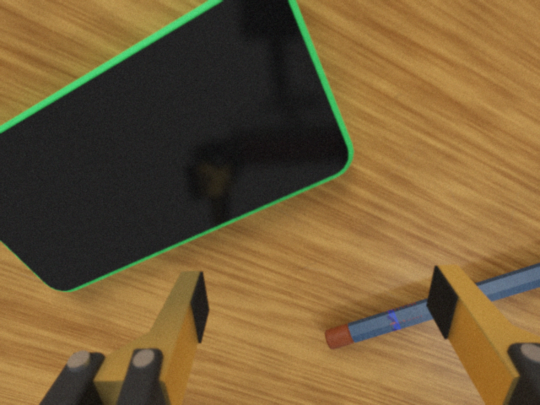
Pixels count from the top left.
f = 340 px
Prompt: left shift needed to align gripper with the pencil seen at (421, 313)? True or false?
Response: False

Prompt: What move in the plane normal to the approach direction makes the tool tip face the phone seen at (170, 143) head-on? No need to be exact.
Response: 0.05 m to the left, 0.04 m up

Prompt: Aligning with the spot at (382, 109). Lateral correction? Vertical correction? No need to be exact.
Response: 0.02 m to the right, 0.05 m up

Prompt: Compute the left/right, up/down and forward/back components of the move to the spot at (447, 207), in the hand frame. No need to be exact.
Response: 0.06 m to the right, 0.01 m up, 0.04 m forward

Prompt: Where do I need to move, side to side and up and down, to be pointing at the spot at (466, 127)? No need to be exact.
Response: 0.06 m to the right, 0.04 m up

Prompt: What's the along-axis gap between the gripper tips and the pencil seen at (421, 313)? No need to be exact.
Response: Around 0.03 m

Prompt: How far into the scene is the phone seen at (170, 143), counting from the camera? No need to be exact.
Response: Around 0.12 m

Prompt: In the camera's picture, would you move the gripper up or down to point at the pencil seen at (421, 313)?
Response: Down

